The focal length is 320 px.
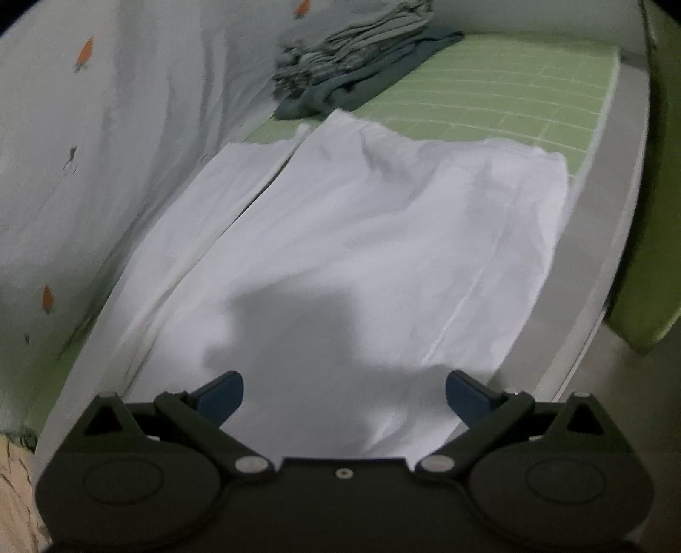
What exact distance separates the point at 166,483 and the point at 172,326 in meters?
0.310

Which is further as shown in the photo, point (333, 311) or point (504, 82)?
point (504, 82)

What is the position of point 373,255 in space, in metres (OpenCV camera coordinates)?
(0.020, -0.030, 0.221)

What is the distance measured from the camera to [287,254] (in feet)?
0.888

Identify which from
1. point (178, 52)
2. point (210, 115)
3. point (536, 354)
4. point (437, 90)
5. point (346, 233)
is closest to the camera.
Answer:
point (536, 354)

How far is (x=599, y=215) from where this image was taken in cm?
16.0

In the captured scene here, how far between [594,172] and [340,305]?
223mm

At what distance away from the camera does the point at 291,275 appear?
255 millimetres

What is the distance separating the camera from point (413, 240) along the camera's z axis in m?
0.208

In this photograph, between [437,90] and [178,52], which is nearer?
[437,90]

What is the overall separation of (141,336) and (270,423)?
0.813 feet

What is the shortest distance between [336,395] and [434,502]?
5.60 inches

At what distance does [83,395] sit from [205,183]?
429 mm

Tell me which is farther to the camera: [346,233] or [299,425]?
[346,233]

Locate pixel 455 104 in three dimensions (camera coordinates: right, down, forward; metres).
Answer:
(0.123, -0.216, 0.293)

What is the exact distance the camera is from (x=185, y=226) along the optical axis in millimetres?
458

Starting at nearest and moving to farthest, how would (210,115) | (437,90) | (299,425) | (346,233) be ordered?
(299,425) < (346,233) < (437,90) < (210,115)

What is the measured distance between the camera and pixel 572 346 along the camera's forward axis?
5.43 inches

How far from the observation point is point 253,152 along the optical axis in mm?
472

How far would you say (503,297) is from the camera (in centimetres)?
16.2

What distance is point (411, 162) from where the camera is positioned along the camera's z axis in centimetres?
22.2

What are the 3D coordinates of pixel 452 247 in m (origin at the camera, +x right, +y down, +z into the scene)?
(0.068, -0.032, 0.192)

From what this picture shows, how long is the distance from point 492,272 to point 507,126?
0.569 ft
